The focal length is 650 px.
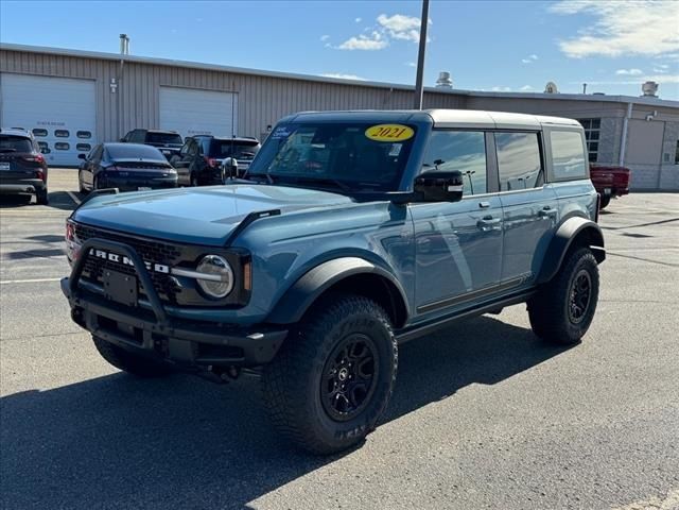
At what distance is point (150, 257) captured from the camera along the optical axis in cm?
335

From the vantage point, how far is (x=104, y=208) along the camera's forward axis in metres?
3.84

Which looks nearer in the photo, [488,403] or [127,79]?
[488,403]

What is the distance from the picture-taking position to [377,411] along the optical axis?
380 cm

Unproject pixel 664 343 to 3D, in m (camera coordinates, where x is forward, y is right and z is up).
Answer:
(5.96, 2.98, -0.81)

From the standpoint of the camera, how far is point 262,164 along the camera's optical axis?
16.8 ft

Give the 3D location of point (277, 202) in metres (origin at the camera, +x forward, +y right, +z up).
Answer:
(3.83, -0.37, 0.31)

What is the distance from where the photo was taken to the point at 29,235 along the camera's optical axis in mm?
11086

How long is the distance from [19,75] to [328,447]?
26.7 metres

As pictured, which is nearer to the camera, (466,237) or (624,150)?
(466,237)

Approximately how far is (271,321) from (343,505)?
3.13 ft

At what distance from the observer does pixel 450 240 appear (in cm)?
432

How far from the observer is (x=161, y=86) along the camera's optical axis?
28.2 meters

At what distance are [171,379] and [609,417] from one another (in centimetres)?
306

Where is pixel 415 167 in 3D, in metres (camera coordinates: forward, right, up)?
(4.23, 0.49, 0.57)

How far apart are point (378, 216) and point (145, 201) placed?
55.8 inches

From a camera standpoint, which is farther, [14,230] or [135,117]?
[135,117]

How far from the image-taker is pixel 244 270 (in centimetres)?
314

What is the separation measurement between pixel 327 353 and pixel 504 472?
1.16 meters

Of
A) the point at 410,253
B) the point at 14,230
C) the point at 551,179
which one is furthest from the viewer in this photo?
the point at 14,230

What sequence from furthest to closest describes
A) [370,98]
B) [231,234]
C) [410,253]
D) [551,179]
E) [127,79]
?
[370,98] → [127,79] → [551,179] → [410,253] → [231,234]

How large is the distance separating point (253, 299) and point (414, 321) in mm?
1383

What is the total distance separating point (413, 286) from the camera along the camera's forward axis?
13.3 feet
